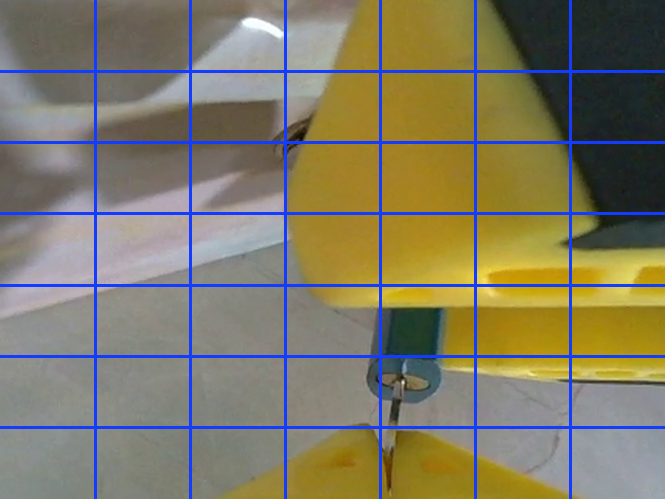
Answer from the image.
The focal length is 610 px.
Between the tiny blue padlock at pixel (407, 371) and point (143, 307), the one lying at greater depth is point (143, 307).
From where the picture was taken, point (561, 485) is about 18 cm away.
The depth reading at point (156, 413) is 13 cm.
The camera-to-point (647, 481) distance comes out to 20 cm.
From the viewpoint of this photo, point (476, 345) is 12 cm away.
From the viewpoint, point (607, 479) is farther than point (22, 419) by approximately 7 cm.
